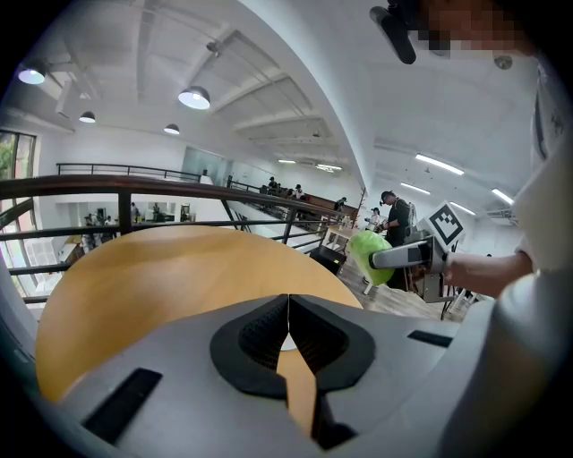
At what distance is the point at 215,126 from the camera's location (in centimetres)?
477.9

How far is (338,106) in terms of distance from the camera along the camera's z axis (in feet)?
4.496

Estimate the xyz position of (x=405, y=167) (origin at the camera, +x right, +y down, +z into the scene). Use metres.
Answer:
(4.791, -2.461, 4.207)

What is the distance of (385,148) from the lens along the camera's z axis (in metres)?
3.732

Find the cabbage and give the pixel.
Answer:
(371, 255)

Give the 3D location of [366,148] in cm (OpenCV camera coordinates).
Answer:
(214.2, -217.1, 304.5)

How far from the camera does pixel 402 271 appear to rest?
0.628ft

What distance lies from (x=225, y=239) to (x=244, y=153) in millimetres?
7300

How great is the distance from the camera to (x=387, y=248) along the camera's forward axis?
180mm

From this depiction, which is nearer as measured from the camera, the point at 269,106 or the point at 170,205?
the point at 269,106

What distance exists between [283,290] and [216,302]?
213mm

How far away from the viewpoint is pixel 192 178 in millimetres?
5169

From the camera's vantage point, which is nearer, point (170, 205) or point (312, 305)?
point (312, 305)

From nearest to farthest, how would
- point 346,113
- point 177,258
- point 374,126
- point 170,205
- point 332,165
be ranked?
point 177,258
point 346,113
point 374,126
point 170,205
point 332,165

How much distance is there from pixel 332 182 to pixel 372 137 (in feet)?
9.295

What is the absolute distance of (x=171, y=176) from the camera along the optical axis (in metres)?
4.303

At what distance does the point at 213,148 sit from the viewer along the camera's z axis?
5227 millimetres

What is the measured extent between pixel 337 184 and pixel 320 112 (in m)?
4.877
